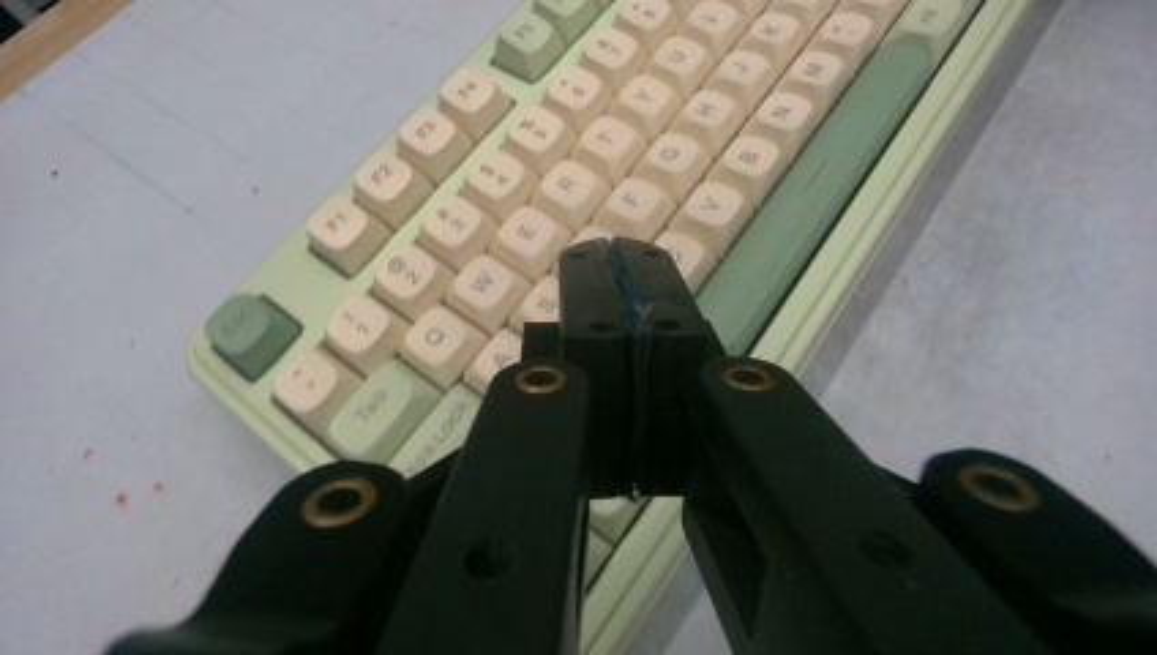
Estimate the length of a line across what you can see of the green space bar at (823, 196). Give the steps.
Actual span ≈ 1.7 cm
Opposite edges: (789, 172), (843, 210)
Apparent span = sqrt((843 - 789)^2 + (210 - 172)^2) = 66 px
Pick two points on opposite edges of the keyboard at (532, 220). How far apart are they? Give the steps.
Actual span ≈ 21.6 cm
Opposite edges: (222, 304), (965, 104)
Apparent span = sqrt((965 - 222)^2 + (304 - 104)^2) = 769 px
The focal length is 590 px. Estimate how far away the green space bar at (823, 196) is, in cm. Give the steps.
Depth = focal length * actual span / apparent span = 590 * 1.7 / 66 = 15.2 cm
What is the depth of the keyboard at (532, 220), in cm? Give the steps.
Depth = focal length * actual span / apparent span = 590 * 21.6 / 769 = 16.6 cm
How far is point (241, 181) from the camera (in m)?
0.24
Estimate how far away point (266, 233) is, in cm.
22.1
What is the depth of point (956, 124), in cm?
17.8
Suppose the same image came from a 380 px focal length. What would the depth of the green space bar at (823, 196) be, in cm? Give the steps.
Depth = focal length * actual span / apparent span = 380 * 1.7 / 66 = 9.8 cm
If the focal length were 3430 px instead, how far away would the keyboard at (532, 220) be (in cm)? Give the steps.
Depth = focal length * actual span / apparent span = 3430 * 21.6 / 769 = 96.3 cm
